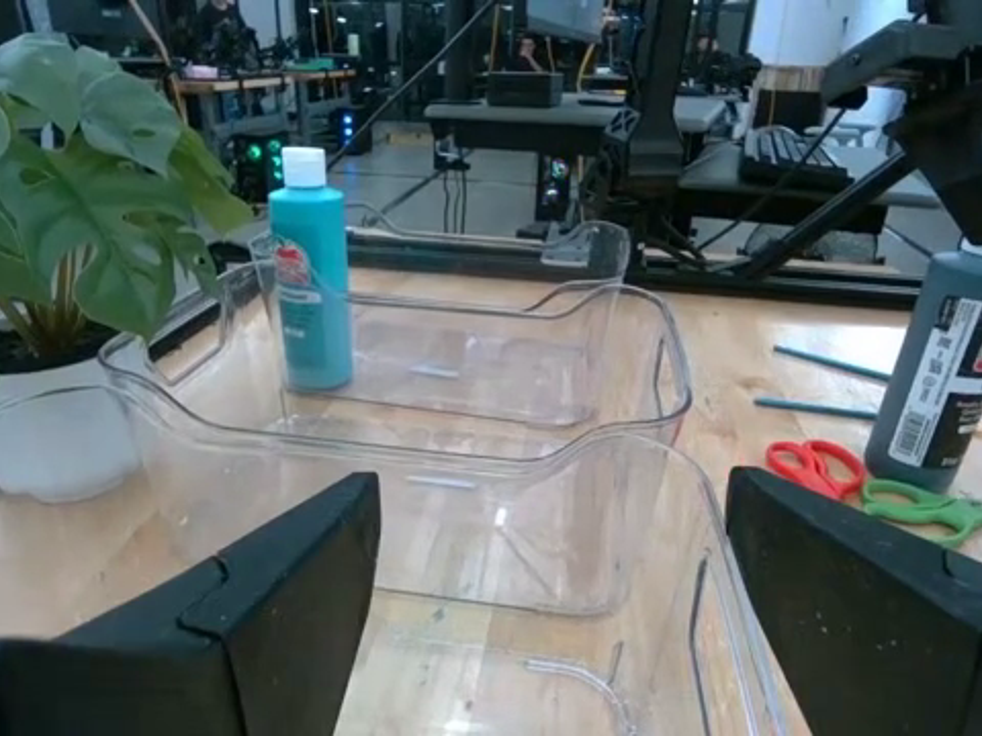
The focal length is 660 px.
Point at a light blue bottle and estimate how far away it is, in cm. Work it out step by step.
Position in the image: (307, 215)
Edge pixels: (301, 148), (320, 389)
Apparent span = sqrt((320 - 301)^2 + (389 - 148)^2) = 242 px
Actual span ≈ 16.5 cm
Distance = focal length * actual span / apparent span = 660 * 16.5 / 242 = 45.0 cm
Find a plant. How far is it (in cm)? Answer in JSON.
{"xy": [54, 223], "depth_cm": 25.4}
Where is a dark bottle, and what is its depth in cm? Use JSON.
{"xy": [980, 285], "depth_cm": 33.8}
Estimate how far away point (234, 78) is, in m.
4.76
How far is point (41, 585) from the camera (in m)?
0.31
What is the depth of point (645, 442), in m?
0.26
